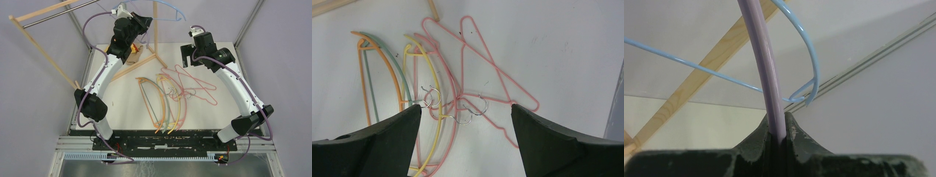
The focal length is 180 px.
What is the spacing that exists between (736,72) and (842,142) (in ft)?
1.744

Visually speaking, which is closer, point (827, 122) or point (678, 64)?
point (678, 64)

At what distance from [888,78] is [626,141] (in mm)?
834

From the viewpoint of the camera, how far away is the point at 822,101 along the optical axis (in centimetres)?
85.4

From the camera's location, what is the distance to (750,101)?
74.4 cm

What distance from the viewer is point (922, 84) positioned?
635mm

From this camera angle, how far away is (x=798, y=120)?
916 millimetres

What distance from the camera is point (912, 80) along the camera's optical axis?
65.3 cm

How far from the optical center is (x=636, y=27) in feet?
1.103

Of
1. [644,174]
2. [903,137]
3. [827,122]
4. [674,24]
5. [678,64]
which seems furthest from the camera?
[827,122]

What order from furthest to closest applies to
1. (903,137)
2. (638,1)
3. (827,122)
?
(827,122) > (903,137) > (638,1)

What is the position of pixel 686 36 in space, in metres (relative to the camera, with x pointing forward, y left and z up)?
(0.389, 0.197, 0.110)

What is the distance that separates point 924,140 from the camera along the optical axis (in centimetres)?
60.4

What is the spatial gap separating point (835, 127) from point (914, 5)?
516mm

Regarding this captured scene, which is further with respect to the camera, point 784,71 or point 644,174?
point 784,71

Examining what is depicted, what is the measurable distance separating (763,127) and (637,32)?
373mm

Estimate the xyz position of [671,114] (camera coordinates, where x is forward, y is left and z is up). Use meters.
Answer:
(0.319, 0.190, -0.046)

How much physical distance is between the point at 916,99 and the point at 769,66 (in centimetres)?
74.0

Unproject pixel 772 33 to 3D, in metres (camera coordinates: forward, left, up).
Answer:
(0.469, 0.020, 0.140)

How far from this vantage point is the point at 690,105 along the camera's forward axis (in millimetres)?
588

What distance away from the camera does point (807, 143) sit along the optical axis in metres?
0.084

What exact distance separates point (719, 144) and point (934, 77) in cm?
76.3
